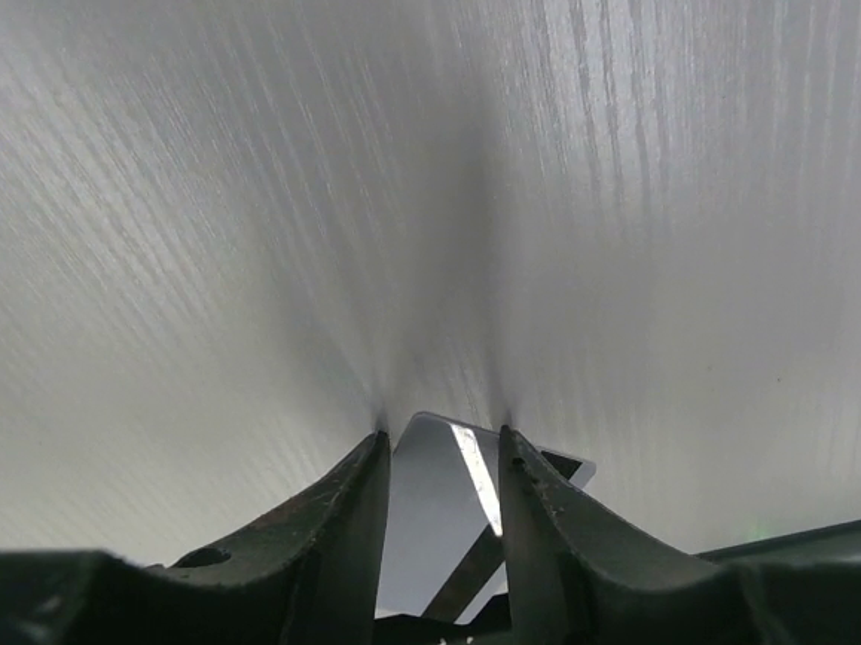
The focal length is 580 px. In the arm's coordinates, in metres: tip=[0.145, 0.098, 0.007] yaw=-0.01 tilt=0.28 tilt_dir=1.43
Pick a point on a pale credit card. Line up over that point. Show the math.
Pale credit card: pixel (434, 506)
Spot straight below the gripper: (443, 436)
Gap right in the image ≈ -0.003 m
Gap up in the image ≈ -0.028 m
Image right, in the arm's axes = (cos(yaw), sin(yaw)) = (cos(-0.01), sin(-0.01)) = (1.000, -0.010)
Image up, in the arm's axes = (-sin(yaw), cos(yaw)) = (0.010, 1.000)
Move = gap right × image right + gap up × image up = -0.003 × (1.000, -0.010) + (-0.028) × (0.010, 1.000) = (-0.003, -0.028) m
New position = tip + move = (0.145, 0.098) + (-0.003, -0.028) = (0.142, 0.070) m
Length of the move = √((-0.003)² + (-0.028)²) = 0.028 m
Lined up before the move (within 0.02 m)? 0.028 ≥ 0.02, so no
